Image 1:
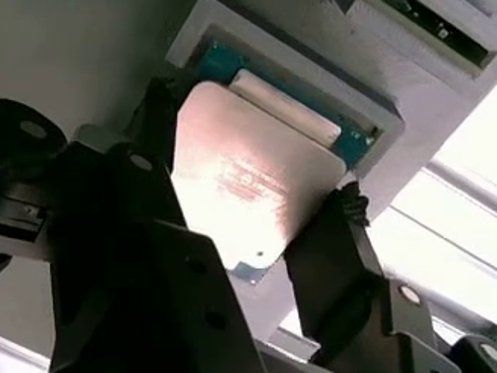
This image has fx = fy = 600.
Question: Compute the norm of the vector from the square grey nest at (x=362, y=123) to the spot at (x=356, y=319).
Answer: About 50 mm

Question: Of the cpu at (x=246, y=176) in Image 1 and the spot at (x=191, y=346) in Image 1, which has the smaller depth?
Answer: The spot at (x=191, y=346) in Image 1

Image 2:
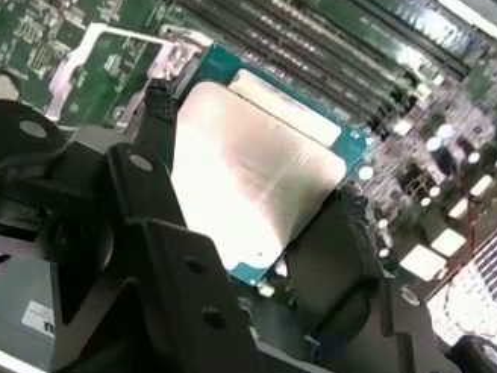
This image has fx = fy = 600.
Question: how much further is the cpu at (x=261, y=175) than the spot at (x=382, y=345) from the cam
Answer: About 42 mm

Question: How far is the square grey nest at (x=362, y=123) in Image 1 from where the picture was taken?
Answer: About 149 mm

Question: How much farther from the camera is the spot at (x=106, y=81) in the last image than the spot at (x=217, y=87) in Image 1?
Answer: 205 mm

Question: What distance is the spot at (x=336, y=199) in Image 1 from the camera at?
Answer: About 147 mm

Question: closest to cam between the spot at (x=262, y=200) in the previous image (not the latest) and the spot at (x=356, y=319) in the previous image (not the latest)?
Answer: The spot at (x=356, y=319) in the previous image (not the latest)

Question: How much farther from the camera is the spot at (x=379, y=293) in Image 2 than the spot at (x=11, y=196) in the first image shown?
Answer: 23 mm

